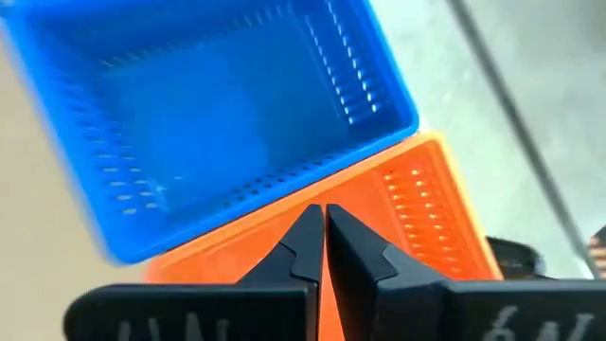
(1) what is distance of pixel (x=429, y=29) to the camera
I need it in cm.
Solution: Approximately 30.2 cm.
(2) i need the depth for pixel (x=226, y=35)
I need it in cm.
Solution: Approximately 23.6 cm.
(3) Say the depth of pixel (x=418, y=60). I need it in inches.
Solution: Approximately 11.6 in.
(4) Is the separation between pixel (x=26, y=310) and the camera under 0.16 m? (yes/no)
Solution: No.
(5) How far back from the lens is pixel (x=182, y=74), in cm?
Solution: Approximately 22.6 cm.
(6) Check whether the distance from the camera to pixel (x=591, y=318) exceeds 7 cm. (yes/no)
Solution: No.
